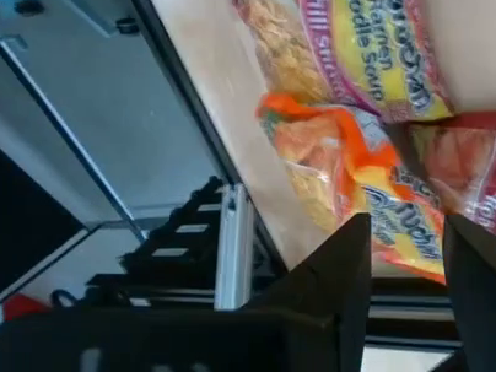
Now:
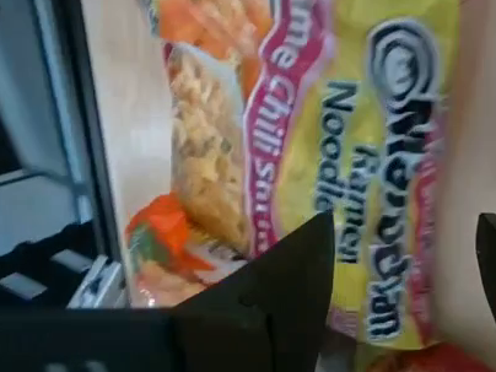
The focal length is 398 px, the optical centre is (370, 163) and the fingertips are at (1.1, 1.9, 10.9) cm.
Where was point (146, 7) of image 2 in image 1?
out of view
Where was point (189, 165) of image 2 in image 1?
[276, 64]
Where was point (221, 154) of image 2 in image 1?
[292, 46]
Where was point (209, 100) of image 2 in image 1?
[275, 15]
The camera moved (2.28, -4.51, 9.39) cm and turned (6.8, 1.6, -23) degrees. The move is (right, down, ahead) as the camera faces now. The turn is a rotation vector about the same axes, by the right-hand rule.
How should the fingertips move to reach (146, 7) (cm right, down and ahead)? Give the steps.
Match in image 1: out of view, so can't triangulate
Depth ≈ 12.1 cm
Right of the camera = (x - centre x) * depth / focal length = (146 - 370) * 12.1 / 398 = -6.8 cm
Down from the camera = (y - centre y) * depth / focal length = (7 - 163) * 12.1 / 398 = -4.7 cm
Offset = (right, down, depth) - fingertips = (-6.8, -4.7, 12.1) - (1.1, 1.9, 10.9) = (-7.9, -6.6, 1.2) cm
Between the fingers? no
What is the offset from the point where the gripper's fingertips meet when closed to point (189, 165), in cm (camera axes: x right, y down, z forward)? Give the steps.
Match in image 1: (276, 64)
Lens distortion: small
Without the rotation = (276, 64) rotated by (-6.8, -1.6, 23) degrees = (303, 81)
Parallax in x = 303 - 189 = 114 px
Pixels from centre = 303 - 370 = -67 px
Depth = (focal length * move right - pixels from centre * move ahead) / parallax = (398 * 2.28 - (-67) * 9.39) / 114 = (907.44 - (-629.13)) / 114 = 1536.57 / 114 = 13.5 cm
Right of the camera = (x - centre x) * depth / focal length = (189 - 370) * 13.5 / 398 = -6.1 cm
Down from the camera = (y - centre y) * depth / focal length = (165 - 163) * 13.5 / 398 = 0.1 cm
Offset = (right, down, depth) - fingertips = (-6.1, 0.1, 13.5) - (1.1, 1.9, 10.9) = (-7.2, -1.8, 2.6) cm
Between the fingers? no
